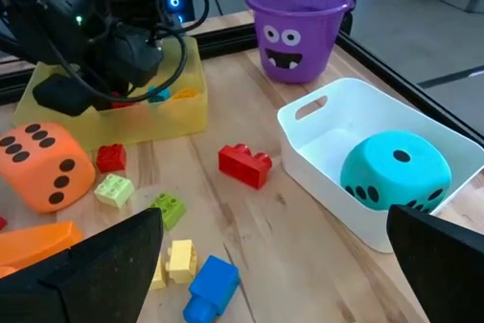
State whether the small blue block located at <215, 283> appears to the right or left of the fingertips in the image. left
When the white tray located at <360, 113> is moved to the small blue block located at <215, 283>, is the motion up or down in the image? down
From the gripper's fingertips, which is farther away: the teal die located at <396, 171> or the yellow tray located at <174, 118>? yellow tray
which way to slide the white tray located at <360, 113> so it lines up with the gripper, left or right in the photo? left
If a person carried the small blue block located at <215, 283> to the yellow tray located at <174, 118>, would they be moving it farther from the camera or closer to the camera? farther
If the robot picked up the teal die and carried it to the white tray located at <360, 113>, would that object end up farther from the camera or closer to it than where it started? farther
